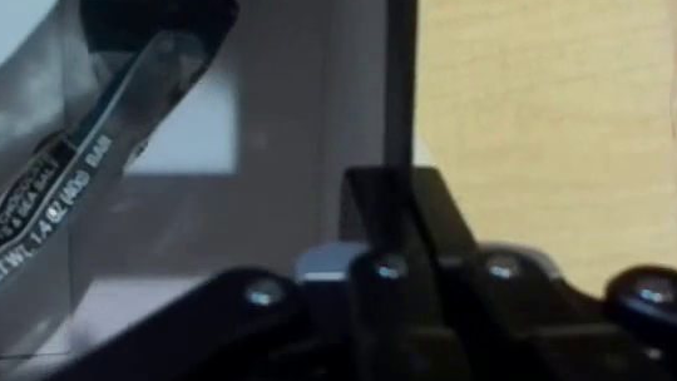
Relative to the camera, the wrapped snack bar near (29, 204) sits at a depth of 7.7 inches.
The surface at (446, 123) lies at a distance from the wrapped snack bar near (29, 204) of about 9.1 inches.
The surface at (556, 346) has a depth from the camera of 4.2 inches.
